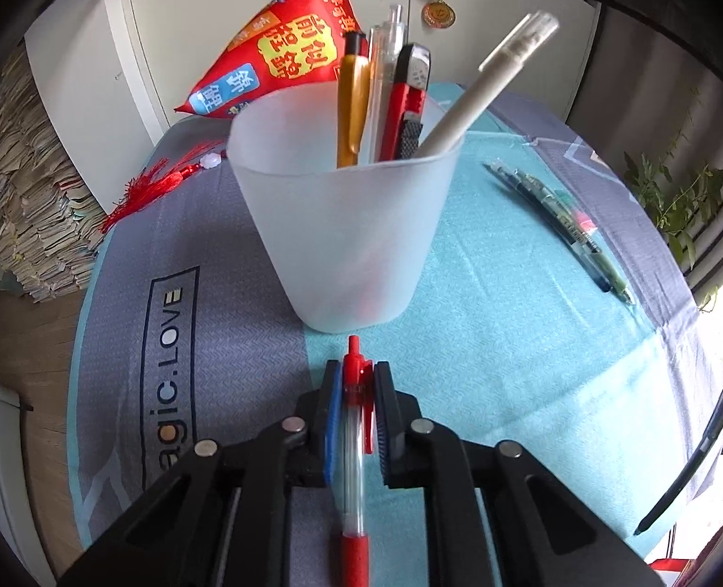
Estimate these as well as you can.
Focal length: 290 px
Say which is nearer to the lens: pixel 321,479 or pixel 125,210.
=> pixel 321,479
How far off is pixel 242,97 from whoever took this picture? Roughly is fine.
=> 18 cm
Camera distance of pixel 239,146? Roughly is fine.
=> 7 cm
Is pixel 392,234 nearer than 10 cm to the camera or not?
=> yes
Estimate how far pixel 265,115 lies from pixel 242,97 in the physical scene. Roughly is fine.
=> 15 cm
Let me know the depth of pixel 394,72. Roughly is fine.
=> 8 cm
How far are pixel 321,479 and pixel 392,234 from each other? Roughly is fine.
=> 7 cm
